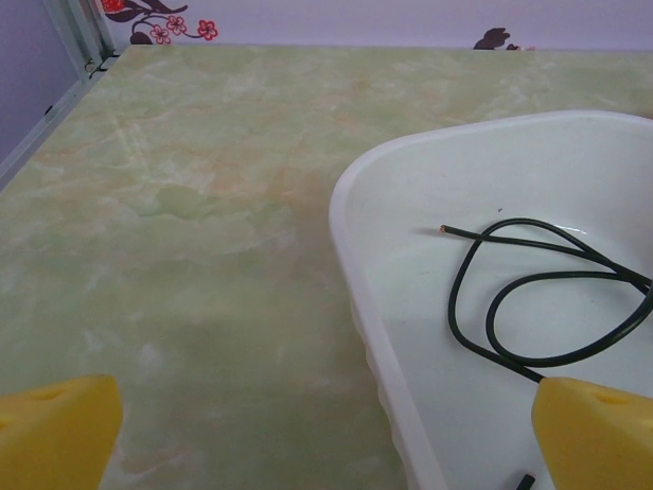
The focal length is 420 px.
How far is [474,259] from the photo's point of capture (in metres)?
0.206

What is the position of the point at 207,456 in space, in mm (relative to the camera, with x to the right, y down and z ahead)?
(-44, 78, 152)

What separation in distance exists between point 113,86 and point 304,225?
227 mm

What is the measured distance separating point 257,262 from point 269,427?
0.270 feet

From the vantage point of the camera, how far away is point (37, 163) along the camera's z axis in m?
0.269

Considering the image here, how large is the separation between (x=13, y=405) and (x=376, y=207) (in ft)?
0.442

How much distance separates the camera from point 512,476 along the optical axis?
14.4 cm

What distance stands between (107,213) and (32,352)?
0.087 m

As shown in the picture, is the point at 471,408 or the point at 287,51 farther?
the point at 287,51

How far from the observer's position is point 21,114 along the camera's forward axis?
1.161ft

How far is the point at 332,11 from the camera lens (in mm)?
394

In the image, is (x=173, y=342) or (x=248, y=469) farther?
(x=173, y=342)

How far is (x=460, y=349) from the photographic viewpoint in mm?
176

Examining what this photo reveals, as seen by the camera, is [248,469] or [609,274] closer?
[248,469]

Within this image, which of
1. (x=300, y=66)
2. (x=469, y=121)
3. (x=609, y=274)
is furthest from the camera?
(x=300, y=66)

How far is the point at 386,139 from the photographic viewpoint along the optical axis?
28.2cm

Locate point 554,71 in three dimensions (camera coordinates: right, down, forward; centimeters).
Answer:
(18.9, -14.4, 34.3)

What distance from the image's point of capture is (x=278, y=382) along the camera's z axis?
0.560 feet

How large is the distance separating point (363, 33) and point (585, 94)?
0.680ft

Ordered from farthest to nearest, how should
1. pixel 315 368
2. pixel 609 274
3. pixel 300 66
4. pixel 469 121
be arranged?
pixel 300 66 > pixel 469 121 > pixel 609 274 > pixel 315 368

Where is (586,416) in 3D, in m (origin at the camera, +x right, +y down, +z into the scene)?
(0.048, 0.031, 0.076)

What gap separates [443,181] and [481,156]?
20 mm

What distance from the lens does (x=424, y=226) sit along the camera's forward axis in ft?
0.651
